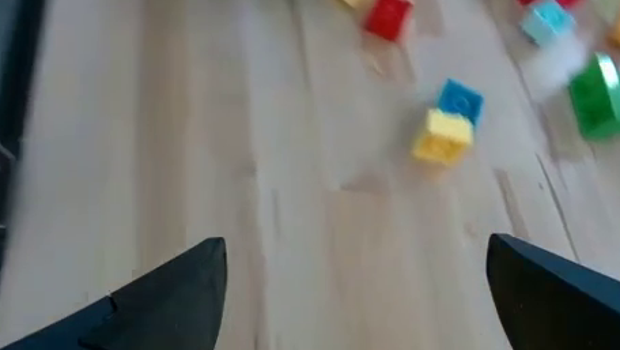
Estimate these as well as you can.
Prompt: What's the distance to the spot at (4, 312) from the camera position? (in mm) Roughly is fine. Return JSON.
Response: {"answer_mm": 233}

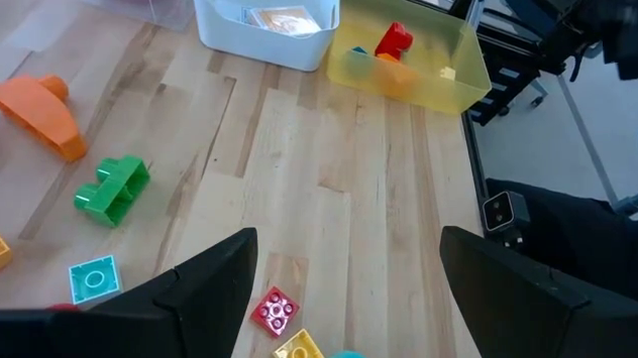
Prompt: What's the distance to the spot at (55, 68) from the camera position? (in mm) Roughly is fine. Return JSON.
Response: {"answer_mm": 387}

